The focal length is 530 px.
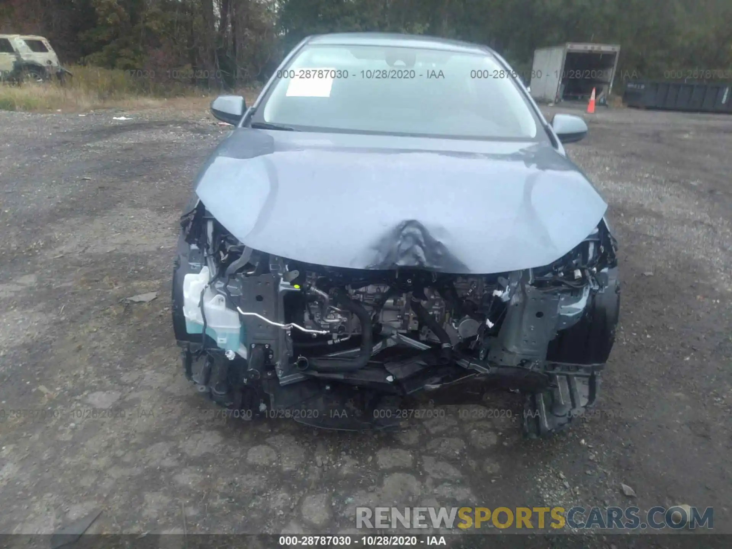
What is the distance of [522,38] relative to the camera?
95.2 feet

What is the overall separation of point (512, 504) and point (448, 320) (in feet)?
2.71

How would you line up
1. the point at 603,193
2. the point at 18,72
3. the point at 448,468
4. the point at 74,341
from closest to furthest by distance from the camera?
the point at 448,468 → the point at 74,341 → the point at 603,193 → the point at 18,72

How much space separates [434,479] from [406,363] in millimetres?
540

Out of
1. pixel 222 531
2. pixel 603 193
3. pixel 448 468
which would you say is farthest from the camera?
pixel 603 193

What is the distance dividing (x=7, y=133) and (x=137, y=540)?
27.0ft

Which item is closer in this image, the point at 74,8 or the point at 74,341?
the point at 74,341

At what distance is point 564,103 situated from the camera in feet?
68.3

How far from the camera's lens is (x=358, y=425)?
2.36 m

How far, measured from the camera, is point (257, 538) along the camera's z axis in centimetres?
202

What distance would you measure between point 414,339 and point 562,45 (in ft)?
70.1

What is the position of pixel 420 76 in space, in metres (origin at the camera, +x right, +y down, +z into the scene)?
(0.33, -1.21, 3.24)

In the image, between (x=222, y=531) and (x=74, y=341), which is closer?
(x=222, y=531)

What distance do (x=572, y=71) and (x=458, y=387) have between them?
2212 cm

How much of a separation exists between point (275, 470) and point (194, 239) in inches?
42.1

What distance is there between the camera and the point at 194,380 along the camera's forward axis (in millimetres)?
2359

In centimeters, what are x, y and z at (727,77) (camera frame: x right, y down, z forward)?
(1720, -934, 2514)

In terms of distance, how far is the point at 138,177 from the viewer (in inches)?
244

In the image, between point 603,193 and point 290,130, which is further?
point 603,193

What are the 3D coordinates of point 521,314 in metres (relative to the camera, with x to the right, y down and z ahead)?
(0.61, 0.16, 2.08)

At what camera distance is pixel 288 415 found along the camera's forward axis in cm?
245

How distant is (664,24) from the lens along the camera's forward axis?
26406 mm

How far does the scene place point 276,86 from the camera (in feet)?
10.5
